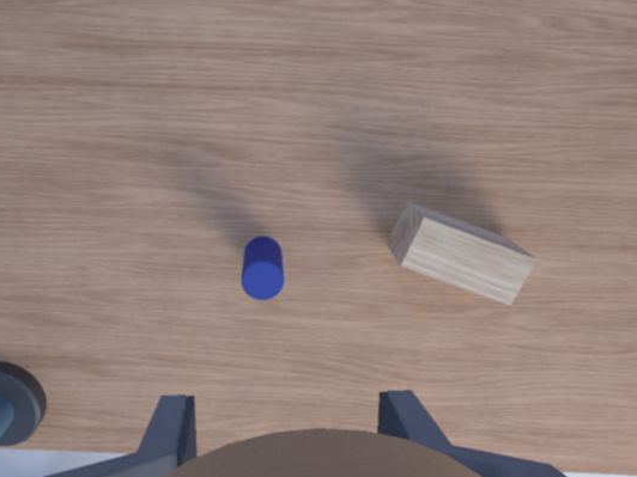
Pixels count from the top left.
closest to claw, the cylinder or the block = the cylinder
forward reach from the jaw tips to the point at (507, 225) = 32.7 cm
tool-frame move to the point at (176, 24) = 6.5 cm to the left; 14.2 cm up; 32.9 cm forward
